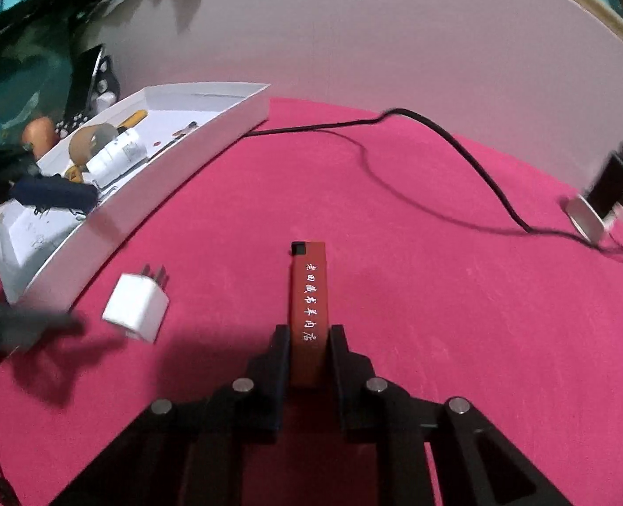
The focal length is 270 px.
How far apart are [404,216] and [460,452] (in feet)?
0.497

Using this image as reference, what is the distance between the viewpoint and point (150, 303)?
11.1 centimetres

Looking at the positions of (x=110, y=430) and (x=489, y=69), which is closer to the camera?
(x=110, y=430)

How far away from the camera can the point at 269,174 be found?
8.13 inches

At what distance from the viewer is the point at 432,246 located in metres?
0.159

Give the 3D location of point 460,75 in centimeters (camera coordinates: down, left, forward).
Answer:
(-20.2, -16.8, 22.3)

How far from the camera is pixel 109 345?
11.5 centimetres

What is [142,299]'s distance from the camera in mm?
108

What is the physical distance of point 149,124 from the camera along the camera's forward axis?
29.0 centimetres

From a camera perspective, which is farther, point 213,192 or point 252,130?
point 252,130

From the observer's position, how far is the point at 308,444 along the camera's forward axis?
3.60 inches

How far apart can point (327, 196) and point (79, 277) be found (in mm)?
178

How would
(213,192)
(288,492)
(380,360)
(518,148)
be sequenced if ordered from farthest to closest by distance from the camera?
(518,148) → (213,192) → (380,360) → (288,492)

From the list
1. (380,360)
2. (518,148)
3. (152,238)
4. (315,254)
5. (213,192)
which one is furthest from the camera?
(518,148)

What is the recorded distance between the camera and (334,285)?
14.2cm

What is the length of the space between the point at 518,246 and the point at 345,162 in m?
0.155

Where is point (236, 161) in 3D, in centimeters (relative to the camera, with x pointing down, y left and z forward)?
(-8.0, 6.5, 22.0)

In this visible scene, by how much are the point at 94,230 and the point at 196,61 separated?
1.132ft

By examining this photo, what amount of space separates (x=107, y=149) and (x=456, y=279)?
0.954ft

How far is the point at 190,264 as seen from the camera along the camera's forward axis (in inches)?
5.94

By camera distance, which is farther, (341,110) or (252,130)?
(341,110)

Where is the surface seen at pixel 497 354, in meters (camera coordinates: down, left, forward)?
(0.053, -0.099, 0.112)

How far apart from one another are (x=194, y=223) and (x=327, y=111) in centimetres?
21.4
